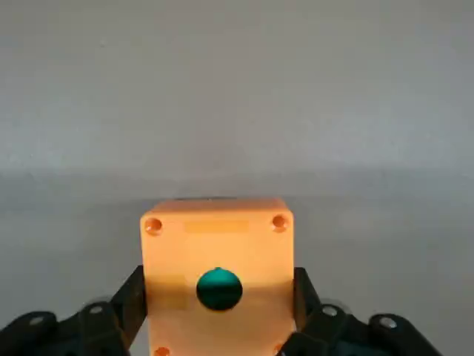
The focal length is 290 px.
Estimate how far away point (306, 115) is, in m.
0.216
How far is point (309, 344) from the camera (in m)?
0.077
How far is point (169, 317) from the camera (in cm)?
13.7
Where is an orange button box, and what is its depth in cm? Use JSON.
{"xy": [218, 267], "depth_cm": 13.4}
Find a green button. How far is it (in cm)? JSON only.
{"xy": [219, 288], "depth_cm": 13.7}
